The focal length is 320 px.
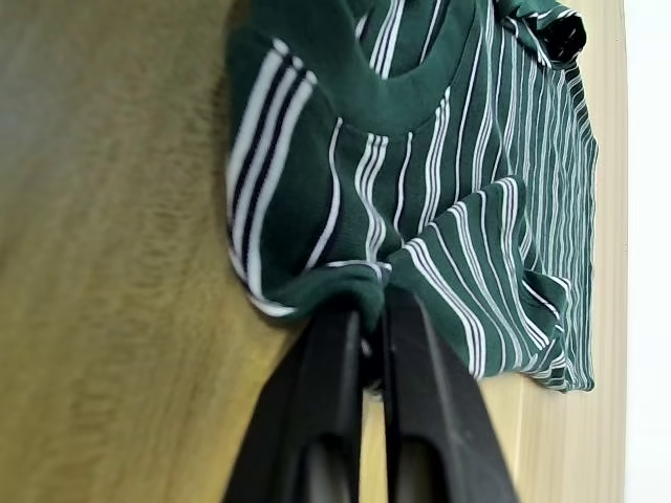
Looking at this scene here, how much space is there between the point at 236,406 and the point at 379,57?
12.1 cm

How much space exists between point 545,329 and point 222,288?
0.694 ft

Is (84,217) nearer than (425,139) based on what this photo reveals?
Yes

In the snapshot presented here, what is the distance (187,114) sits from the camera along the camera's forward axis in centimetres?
8.0

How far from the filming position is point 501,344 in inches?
6.15

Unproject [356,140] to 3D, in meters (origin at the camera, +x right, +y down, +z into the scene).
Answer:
(0.006, -0.042, 0.104)

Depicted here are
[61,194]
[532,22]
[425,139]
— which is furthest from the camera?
[532,22]

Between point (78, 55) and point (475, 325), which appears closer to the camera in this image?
point (78, 55)

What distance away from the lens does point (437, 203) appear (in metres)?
0.139

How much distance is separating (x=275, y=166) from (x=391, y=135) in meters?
0.055

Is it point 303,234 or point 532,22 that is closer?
point 303,234

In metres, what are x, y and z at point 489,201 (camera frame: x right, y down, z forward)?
(0.076, -0.034, 0.163)

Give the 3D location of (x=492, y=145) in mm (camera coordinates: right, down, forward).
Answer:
(81, -65, 170)

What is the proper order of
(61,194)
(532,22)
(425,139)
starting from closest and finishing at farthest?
(61,194), (425,139), (532,22)

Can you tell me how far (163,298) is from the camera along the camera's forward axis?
7.7 cm

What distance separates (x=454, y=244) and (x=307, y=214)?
8.2 centimetres

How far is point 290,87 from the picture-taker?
3.26 inches

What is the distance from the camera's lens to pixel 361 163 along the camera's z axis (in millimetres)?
106

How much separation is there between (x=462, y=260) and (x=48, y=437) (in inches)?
5.70

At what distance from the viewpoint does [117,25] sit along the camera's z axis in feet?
0.237

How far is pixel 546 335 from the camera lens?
0.699 ft

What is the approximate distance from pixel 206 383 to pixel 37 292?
0.041m

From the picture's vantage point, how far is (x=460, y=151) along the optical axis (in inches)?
5.86
